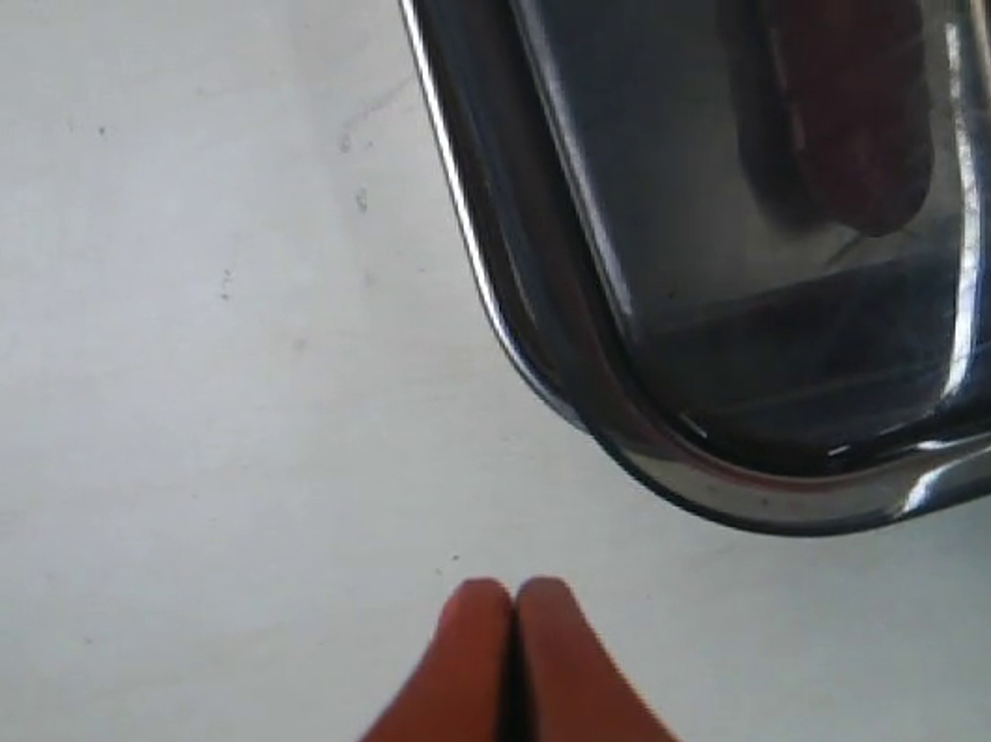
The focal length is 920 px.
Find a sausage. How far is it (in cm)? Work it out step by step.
Pixel: (853, 129)
Edge pixels: (790, 120), (928, 110)
Size in the image = √((928 - 790)² + (120 - 110)²) = 138 px
Actual size ≈ 3.1 cm
Depth = focal length × actual size / size in the image = 920 × 3.1 / 138 = 20.7 cm
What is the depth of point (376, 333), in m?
0.215
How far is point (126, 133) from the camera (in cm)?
20.6
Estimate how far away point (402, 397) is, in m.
0.218
